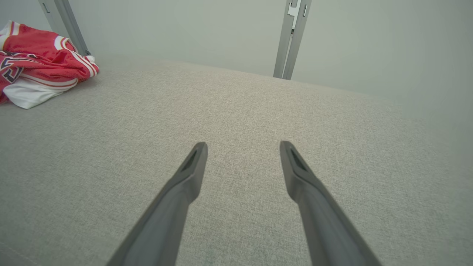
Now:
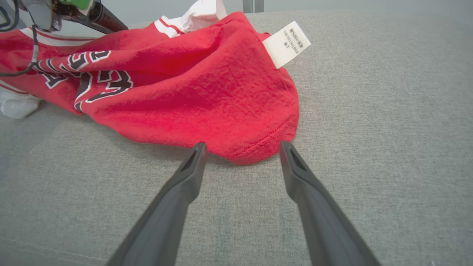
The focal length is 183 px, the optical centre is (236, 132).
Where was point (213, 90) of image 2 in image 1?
moved
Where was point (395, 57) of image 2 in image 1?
[410, 162]
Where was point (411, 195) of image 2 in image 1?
out of view
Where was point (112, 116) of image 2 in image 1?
moved
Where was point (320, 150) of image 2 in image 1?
hidden
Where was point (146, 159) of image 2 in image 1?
hidden
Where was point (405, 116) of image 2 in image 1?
[414, 227]
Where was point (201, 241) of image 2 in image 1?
out of view
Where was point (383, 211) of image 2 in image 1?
out of view
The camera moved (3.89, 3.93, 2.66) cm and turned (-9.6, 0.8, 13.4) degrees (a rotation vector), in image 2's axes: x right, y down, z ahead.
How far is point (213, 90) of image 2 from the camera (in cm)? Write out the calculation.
Match in image 1: it moved, so can't triangulate
Depth by eye: about 15.5 cm
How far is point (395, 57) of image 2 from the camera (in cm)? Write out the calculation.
Match in image 1: (410, 162)
Lens distortion: too large to triangulate
Depth by eye: about 23.0 cm
